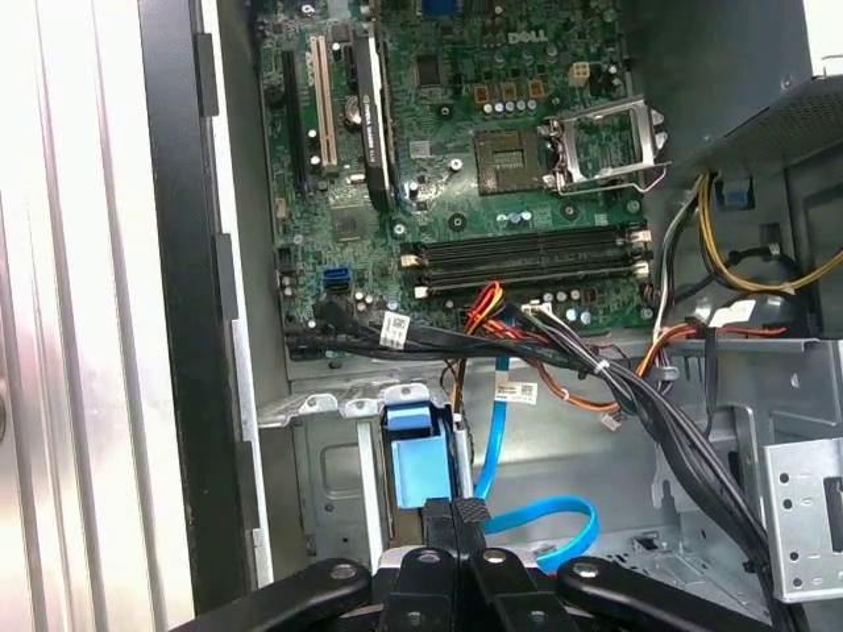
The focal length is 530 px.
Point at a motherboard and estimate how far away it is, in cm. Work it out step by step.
Pixel: (461, 145)
Opposite edges: (270, 166), (656, 166)
Span in pixels = 656 − 270 = 386 px
True span ≈ 24.6 cm
Distance from the camera = focal length × true span / span in pixels = 530 × 24.6 / 386 = 33.8 cm
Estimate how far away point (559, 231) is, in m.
0.339
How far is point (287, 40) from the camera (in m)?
0.347
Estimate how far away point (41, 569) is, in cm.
35.1
